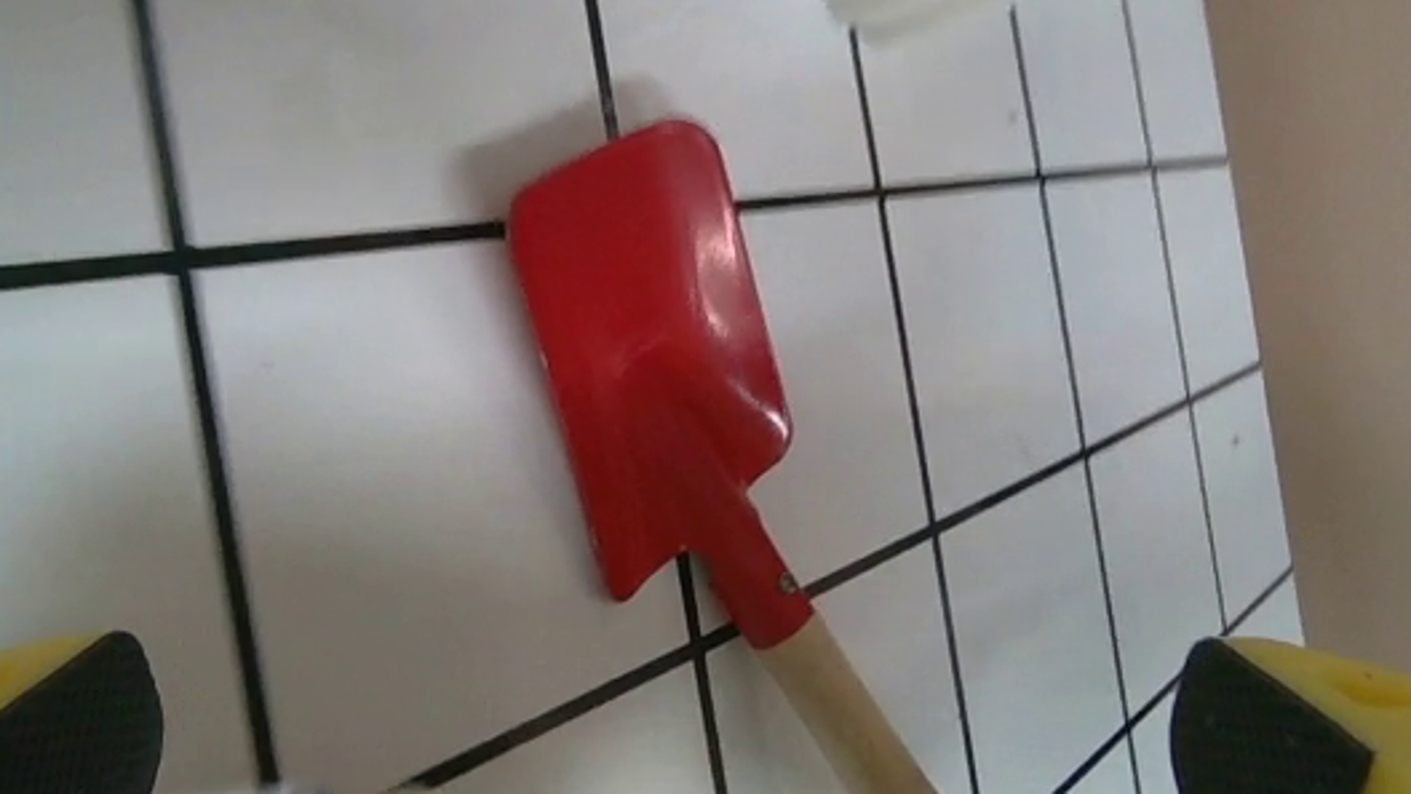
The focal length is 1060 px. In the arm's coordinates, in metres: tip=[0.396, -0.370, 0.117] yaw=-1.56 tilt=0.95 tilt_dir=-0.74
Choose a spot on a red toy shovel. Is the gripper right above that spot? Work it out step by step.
Red toy shovel: at (650, 354)
Spot straight below the gripper: (200, 595)
Offset right in the image: about 0.088 m
Offset up in the image: about 0.046 m
Image right, in the arm's axes = (cos(yaw), sin(yaw)) = (cos(-1.56), sin(-1.56)) = (0.011, -1.000)
Image up, in the arm's axes = (-sin(yaw), cos(yaw)) = (1.000, 0.011)
Move = offset right * image right + offset up * image up = 0.088 * (0.011, -1.000) + 0.046 * (1.000, 0.011) = (0.047, -0.087) m
New position = tip + move = (0.396, -0.370) + (0.047, -0.087) = (0.443, -0.457) m
Distance to move = sqrt(0.047^2 + (-0.087)^2) = 0.099 m
Lined up (within 0.02 m)? 0.099 >= 0.02, so no
